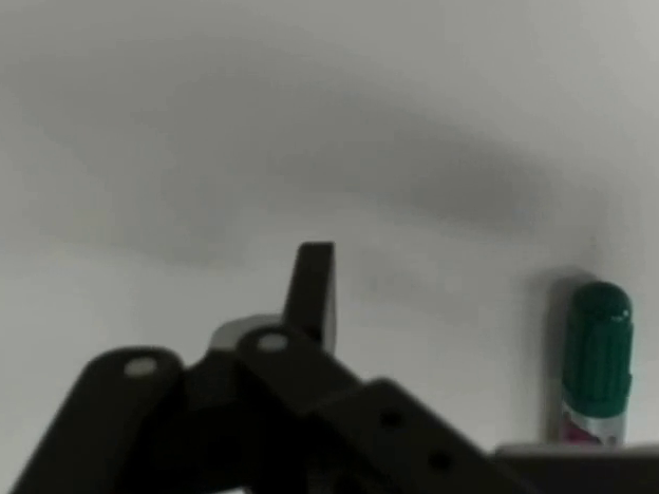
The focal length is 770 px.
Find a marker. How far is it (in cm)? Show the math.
Location: (600, 329)
Endpoints: (563, 362), (630, 365)
Size in pixels = √((630 - 563)² + (365 - 362)²) = 67 px
Actual size ≈ 1.6 cm
Distance = focal length · actual size / size in pixels = 770 · 1.6 / 67 = 18.4 cm
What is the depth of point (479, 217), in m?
0.182
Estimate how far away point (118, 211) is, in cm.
16.5
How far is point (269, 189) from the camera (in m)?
0.169
